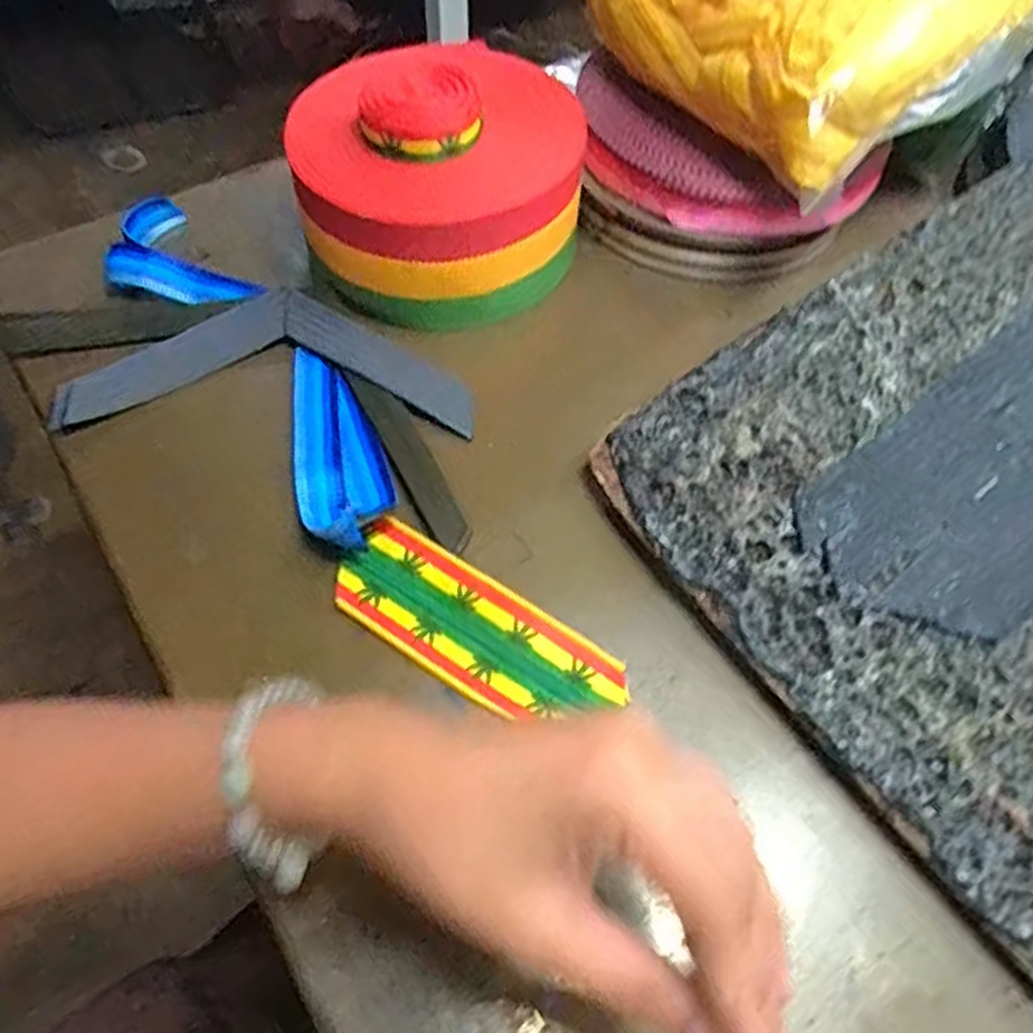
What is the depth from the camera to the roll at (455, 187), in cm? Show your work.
Edges: (283, 149), (586, 149)
Actual size across the line of sight ≈ 18.0 cm
Size in the image = 586 - 283 = 303 px
Focal length ≈ 800 px
Distance = focal length × actual size / size in the image = 800 × 18.0 / 303 = 47.5 cm
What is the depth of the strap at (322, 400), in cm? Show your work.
Edges: (128, 211), (377, 518)
Actual size across the line of sight ≈ 22.4 cm
Size in the image = √((377 - 128)² + (518 - 211)²) = 395 px
Distance = focal length × actual size / size in the image = 800 × 22.4 / 395 = 45.4 cm
